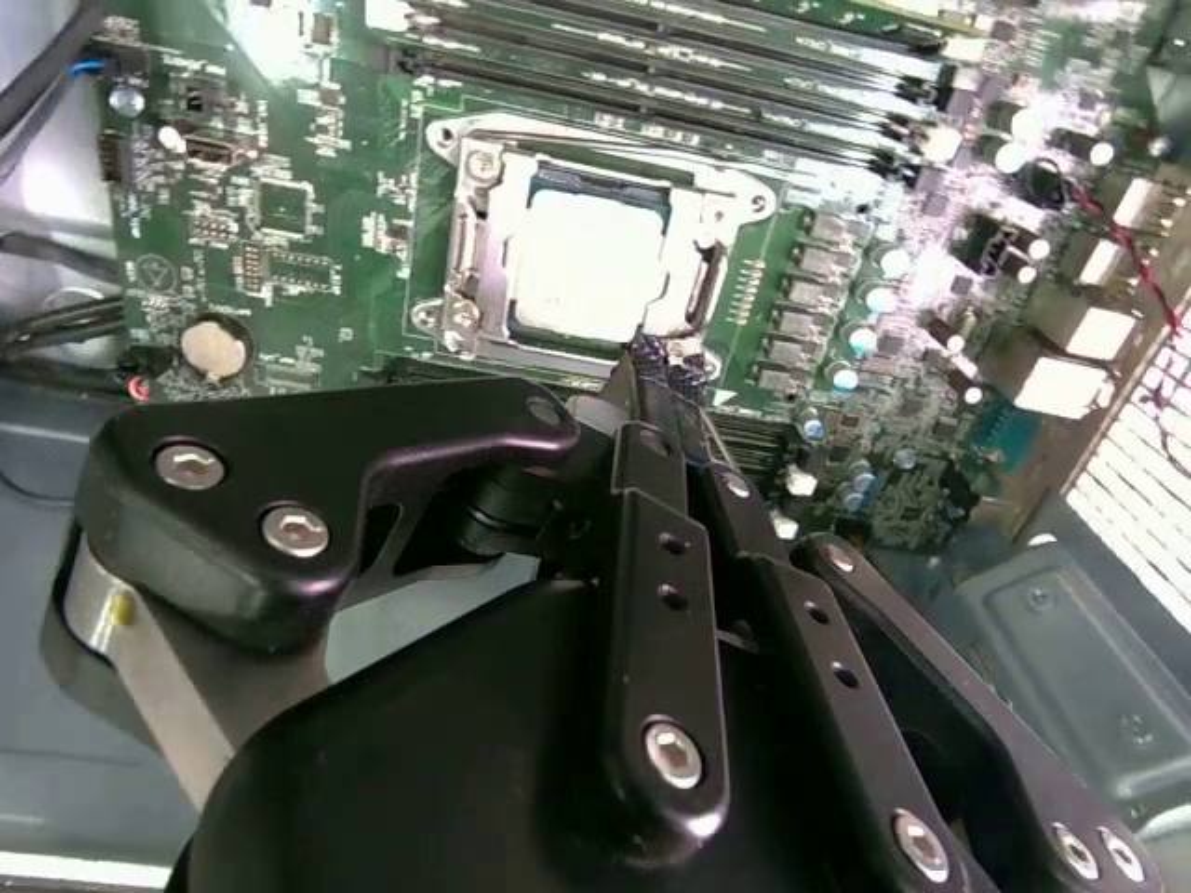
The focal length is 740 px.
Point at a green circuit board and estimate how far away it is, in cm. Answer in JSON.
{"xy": [287, 168], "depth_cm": 21.4}
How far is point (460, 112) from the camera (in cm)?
20.6
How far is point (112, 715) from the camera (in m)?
0.080
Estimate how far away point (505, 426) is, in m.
0.103
